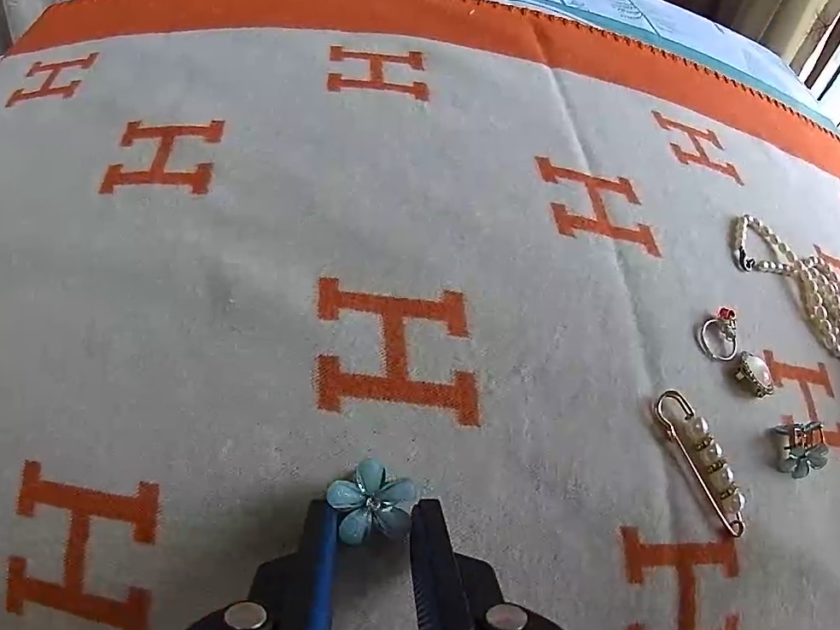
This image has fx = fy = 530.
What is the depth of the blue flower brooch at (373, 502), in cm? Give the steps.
Real size ≈ 2.0 cm
Edges: (361, 461), (384, 536)
Size in the image = √((384 − 361)² + (536 − 461)²) = 78 px
Distance from the camera = focal length × real size ÷ size in the image = 530 × 2.0 ÷ 78 = 13.6 cm
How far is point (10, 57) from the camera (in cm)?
22.0
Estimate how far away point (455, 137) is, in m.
0.195
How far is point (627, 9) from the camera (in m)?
0.298
